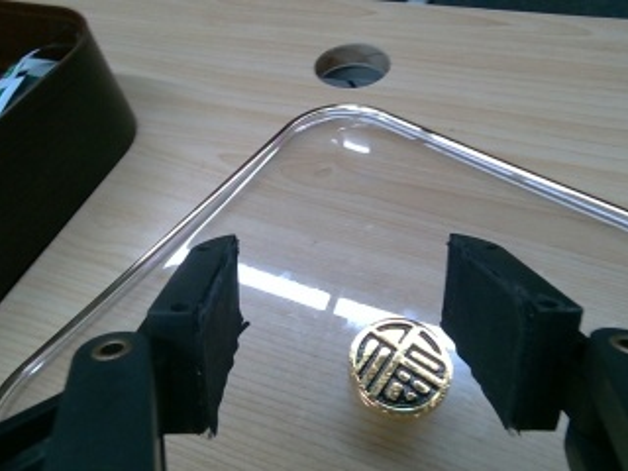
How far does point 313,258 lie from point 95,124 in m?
0.14

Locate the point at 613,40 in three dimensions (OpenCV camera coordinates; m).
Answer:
(0.191, -0.125, 0.275)

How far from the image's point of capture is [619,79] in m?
0.25

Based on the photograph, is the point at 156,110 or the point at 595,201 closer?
the point at 595,201

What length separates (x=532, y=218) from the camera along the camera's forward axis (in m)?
0.20

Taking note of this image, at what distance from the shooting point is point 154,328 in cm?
7.0

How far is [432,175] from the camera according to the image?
22.2cm

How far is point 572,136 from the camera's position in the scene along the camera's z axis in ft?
0.76

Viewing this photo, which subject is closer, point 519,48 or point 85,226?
point 85,226

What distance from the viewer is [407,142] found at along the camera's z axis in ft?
0.78

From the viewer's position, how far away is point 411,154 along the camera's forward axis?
23.2 cm

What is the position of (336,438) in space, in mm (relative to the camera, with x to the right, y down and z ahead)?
(8, 74, 154)

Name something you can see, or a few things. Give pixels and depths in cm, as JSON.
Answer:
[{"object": "box wall", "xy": [8, 177], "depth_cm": 18.7}]

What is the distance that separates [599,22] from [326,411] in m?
0.31

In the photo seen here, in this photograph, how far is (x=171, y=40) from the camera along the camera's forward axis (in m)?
0.32

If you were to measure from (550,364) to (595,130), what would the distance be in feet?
0.69

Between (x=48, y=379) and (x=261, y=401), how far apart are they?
92mm

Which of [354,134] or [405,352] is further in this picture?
[354,134]
